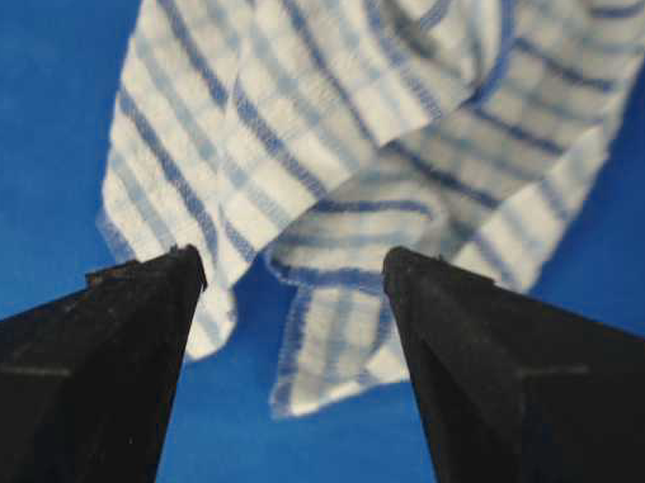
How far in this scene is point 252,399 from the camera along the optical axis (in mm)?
289

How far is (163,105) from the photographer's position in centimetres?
27.4

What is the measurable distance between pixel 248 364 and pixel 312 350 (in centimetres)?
2.5

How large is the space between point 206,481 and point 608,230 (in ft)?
0.540

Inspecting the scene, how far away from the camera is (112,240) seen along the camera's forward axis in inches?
11.21

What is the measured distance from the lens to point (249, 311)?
291 millimetres

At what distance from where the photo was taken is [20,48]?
0.282 meters

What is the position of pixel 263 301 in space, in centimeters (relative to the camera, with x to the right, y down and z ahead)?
(-2.1, 2.1, 29.1)

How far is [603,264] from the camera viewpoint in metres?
0.289

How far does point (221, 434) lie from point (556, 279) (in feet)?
0.419

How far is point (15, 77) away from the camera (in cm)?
28.4

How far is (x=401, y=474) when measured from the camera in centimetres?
28.8

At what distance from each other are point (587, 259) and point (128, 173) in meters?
0.161

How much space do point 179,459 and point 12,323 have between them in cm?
19.8

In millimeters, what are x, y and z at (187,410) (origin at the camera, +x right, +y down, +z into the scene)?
(-47, 59, 287)

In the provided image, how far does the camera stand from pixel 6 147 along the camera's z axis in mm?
286

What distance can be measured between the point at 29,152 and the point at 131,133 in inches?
1.53

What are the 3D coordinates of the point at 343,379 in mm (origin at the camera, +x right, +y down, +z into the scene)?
(7, 47, 282)
